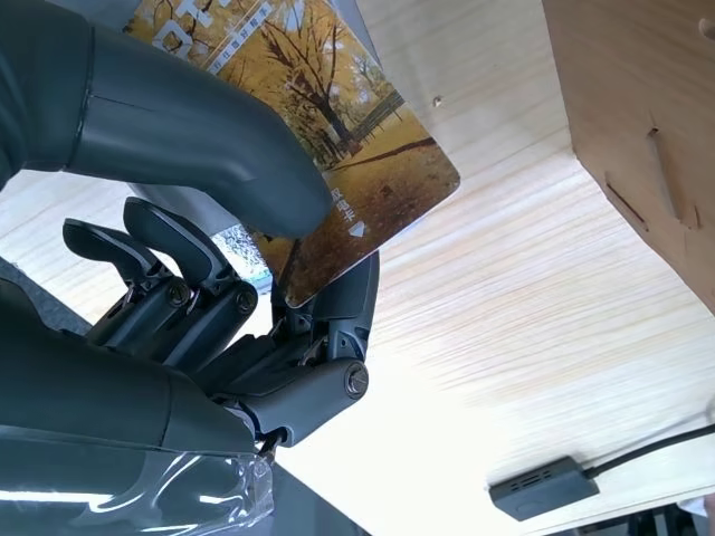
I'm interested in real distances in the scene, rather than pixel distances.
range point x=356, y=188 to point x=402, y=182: 12 millimetres
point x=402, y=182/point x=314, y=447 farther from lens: Point x=314, y=447
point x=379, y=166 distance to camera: 128 millimetres
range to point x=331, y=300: 136 millimetres
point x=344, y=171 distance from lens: 130 millimetres
